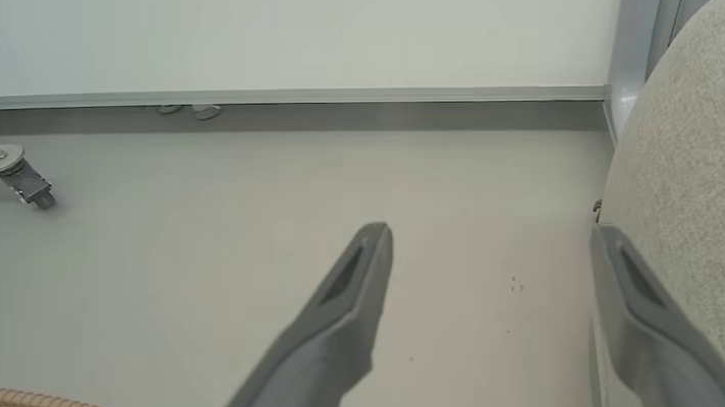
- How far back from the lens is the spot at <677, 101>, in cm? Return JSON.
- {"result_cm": 20.4}
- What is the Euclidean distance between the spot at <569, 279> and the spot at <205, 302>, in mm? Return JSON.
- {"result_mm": 369}
